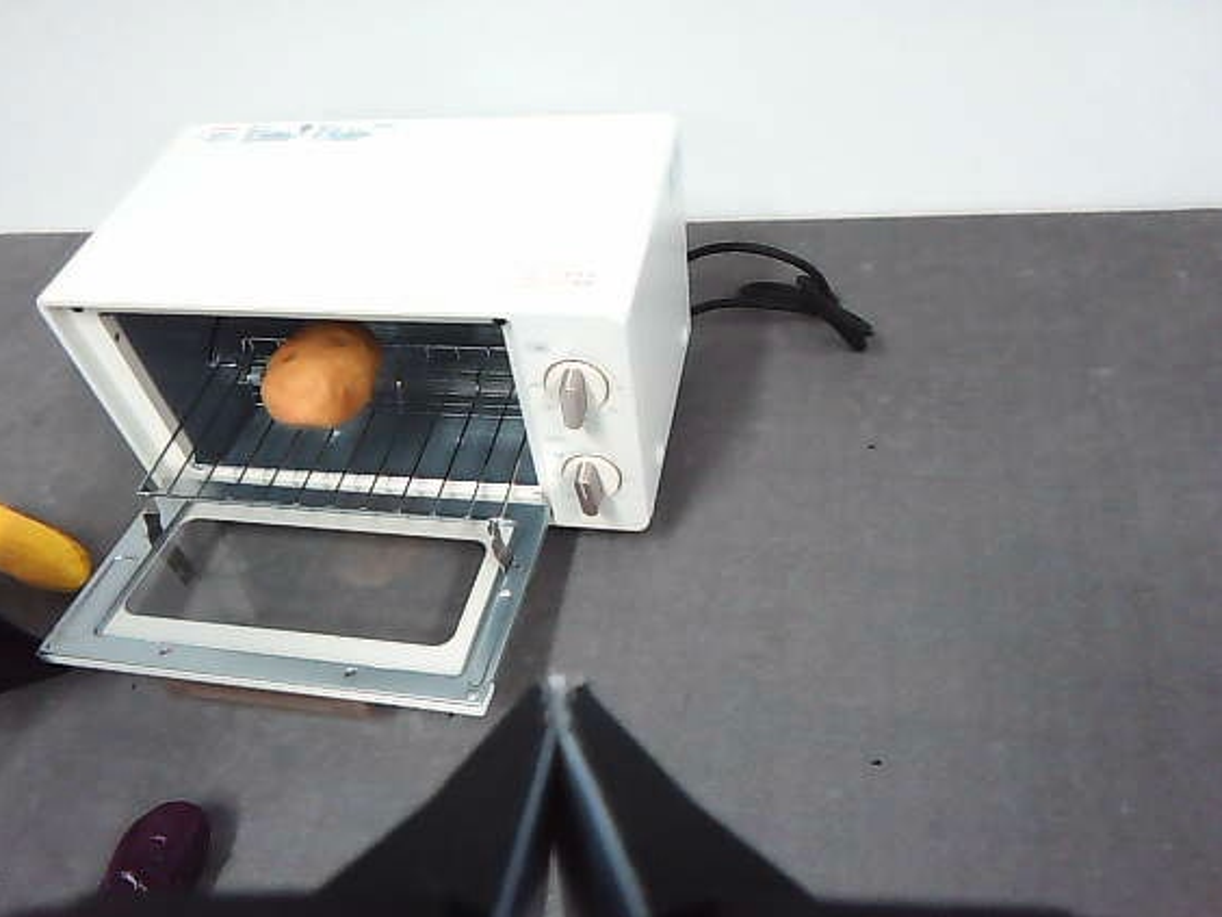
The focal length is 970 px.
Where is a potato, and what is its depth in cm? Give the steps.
Pixel: (321, 376)
Edges: (263, 377), (378, 377)
Apparent size = 378 − 263 = 115 px
True size ≈ 7.1 cm
Distance = focal length × true size ÷ apparent size = 970 × 7.1 ÷ 115 = 59.9 cm
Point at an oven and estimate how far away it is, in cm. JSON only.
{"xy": [399, 293], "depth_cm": 53.0}
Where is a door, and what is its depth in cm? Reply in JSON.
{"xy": [300, 601], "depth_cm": 66.5}
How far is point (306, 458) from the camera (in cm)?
67.5
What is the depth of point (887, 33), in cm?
75.3
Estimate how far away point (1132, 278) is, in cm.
77.6
